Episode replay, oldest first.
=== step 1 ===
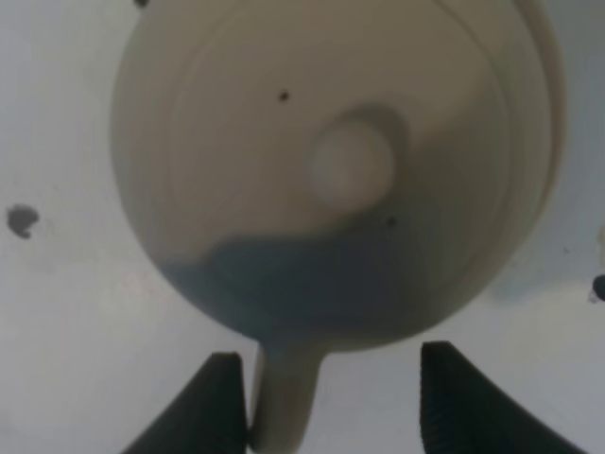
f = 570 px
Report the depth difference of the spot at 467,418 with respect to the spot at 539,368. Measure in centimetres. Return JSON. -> {"result_cm": -9.0}
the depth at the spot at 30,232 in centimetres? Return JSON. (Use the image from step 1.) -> {"result_cm": 17.0}
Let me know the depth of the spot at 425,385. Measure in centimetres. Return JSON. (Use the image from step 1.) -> {"result_cm": 10.9}
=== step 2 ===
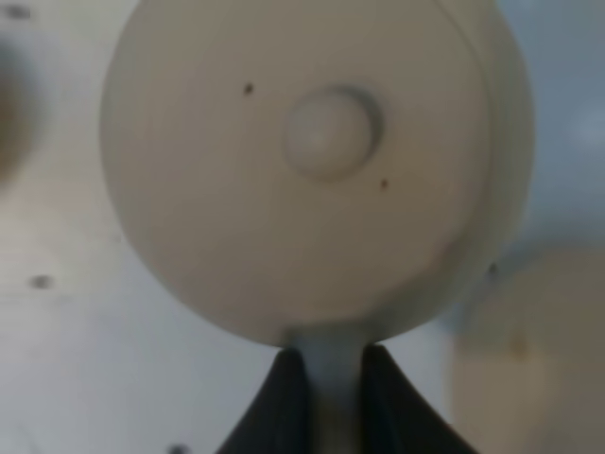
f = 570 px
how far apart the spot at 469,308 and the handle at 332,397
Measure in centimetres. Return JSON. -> {"result_cm": 14.0}
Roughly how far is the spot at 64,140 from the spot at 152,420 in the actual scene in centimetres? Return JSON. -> {"result_cm": 11.4}
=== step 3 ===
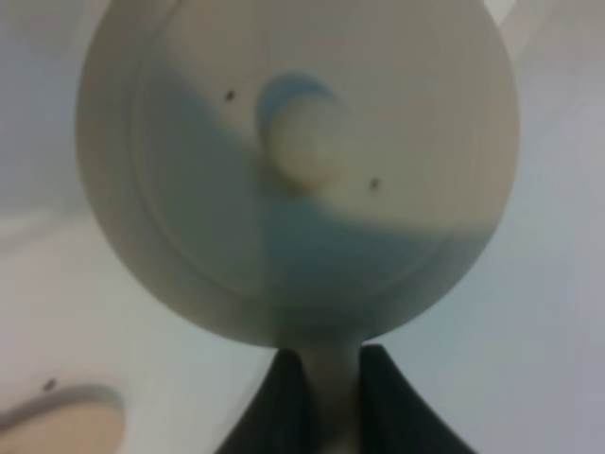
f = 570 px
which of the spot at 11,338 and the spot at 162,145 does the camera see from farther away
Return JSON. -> {"result": "spot at 11,338"}
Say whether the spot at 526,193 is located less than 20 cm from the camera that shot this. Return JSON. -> {"result": false}
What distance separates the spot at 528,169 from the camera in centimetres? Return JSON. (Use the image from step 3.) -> {"result_cm": 41.3}
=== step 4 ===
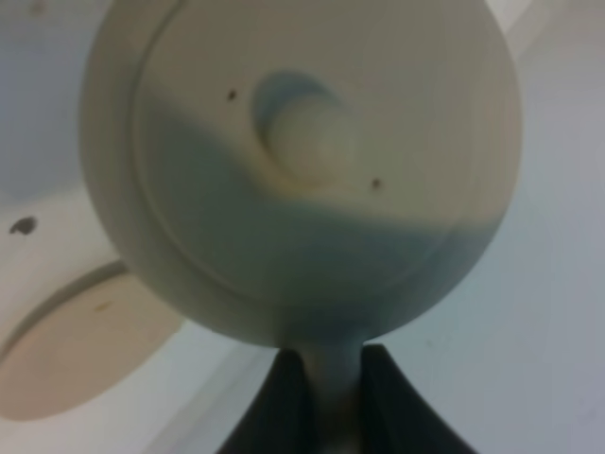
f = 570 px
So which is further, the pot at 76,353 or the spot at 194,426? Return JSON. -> {"result": "spot at 194,426"}
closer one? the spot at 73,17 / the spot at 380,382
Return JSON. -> {"result": "spot at 380,382"}
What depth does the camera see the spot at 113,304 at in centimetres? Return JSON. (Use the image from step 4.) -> {"result_cm": 28.8}
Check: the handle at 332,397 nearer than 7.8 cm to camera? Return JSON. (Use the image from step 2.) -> {"result": false}
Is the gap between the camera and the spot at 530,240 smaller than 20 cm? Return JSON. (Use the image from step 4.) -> {"result": false}
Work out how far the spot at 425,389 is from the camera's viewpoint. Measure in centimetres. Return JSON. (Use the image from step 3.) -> {"result_cm": 42.9}
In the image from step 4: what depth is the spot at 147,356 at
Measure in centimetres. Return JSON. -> {"result_cm": 34.8}
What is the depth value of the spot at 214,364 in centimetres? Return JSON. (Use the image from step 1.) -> {"result_cm": 10.9}
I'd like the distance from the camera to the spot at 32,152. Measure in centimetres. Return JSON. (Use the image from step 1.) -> {"result_cm": 16.4}
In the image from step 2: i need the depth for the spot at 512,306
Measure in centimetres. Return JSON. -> {"result_cm": 23.0}
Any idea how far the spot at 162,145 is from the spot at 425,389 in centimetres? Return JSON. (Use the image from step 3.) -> {"result_cm": 33.9}
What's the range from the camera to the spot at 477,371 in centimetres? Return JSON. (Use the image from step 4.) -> {"result_cm": 44.9}
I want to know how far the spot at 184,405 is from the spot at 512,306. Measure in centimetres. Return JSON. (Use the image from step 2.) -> {"result_cm": 13.6}
